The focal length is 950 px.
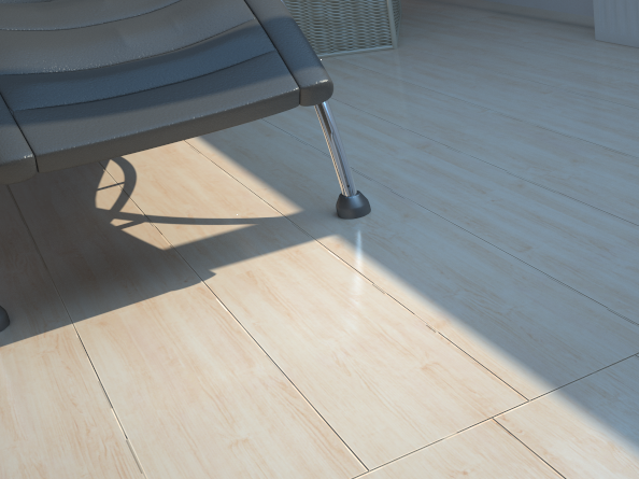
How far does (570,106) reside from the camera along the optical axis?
254cm

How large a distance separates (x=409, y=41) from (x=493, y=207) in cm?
180

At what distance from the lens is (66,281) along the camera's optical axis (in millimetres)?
1986

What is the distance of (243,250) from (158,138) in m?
0.38

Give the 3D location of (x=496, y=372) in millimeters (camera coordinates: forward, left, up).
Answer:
(1401, -260, -195)

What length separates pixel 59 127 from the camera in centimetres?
166

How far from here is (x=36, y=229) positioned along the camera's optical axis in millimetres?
2307

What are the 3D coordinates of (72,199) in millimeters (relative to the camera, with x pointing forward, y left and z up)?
(2477, 627, 103)

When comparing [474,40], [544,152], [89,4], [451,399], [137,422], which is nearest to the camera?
[451,399]

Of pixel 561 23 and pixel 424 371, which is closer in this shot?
pixel 424 371

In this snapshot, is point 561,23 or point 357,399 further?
point 561,23

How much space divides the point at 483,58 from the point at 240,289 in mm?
1708

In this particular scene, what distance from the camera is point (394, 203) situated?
2.09 metres

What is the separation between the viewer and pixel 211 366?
156cm

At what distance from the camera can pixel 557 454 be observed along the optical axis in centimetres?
120

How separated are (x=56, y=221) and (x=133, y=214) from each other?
20 centimetres

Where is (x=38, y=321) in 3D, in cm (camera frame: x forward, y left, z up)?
(183, 52, -15)

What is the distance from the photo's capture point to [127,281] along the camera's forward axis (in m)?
1.94

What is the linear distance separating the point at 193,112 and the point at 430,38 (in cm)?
211

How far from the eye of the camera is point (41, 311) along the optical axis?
1.87 metres

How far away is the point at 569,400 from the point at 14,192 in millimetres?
1783

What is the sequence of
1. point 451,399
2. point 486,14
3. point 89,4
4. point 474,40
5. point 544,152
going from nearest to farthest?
point 451,399 → point 89,4 → point 544,152 → point 474,40 → point 486,14

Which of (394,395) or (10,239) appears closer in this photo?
(394,395)
